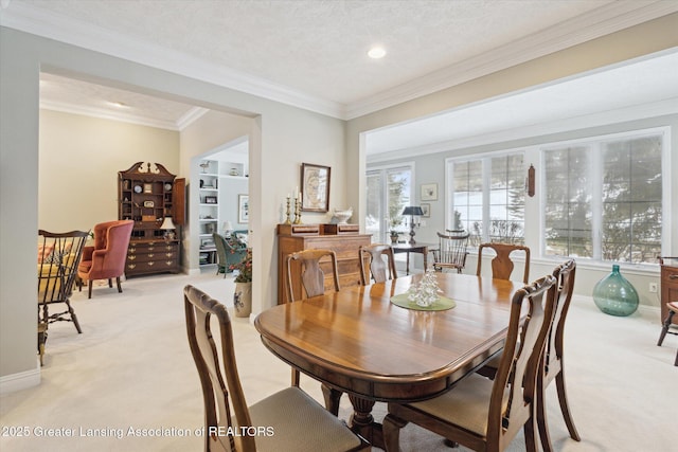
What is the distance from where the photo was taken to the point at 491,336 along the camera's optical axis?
4.43ft

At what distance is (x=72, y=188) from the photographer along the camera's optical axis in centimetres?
559

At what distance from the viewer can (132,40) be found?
2695 millimetres

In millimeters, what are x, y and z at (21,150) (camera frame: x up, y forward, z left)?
(535, 2309, 2257)

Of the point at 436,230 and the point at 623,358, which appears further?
the point at 436,230

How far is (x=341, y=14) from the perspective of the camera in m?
2.35

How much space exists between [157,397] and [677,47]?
4138 mm

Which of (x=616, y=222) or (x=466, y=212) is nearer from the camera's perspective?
(x=616, y=222)

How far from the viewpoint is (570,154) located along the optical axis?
4906 mm

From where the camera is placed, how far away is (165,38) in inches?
106

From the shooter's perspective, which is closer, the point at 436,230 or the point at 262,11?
the point at 262,11

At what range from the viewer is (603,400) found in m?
2.18

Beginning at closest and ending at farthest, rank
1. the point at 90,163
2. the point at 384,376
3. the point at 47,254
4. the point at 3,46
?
the point at 384,376
the point at 3,46
the point at 47,254
the point at 90,163

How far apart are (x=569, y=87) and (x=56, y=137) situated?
7.49 meters

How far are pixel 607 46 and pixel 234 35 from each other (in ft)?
9.25

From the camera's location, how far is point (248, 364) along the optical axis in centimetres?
266

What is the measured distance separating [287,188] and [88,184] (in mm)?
4289

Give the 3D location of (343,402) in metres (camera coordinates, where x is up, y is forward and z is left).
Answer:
(-1.18, 2.16, -0.03)

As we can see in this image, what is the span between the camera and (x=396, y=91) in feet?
12.1

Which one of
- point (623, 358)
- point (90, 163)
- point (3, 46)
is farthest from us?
point (90, 163)

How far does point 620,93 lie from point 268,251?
448 centimetres

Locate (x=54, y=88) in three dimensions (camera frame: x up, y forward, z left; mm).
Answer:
(1979, 4664, 4088)

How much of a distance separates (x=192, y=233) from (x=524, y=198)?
609 centimetres
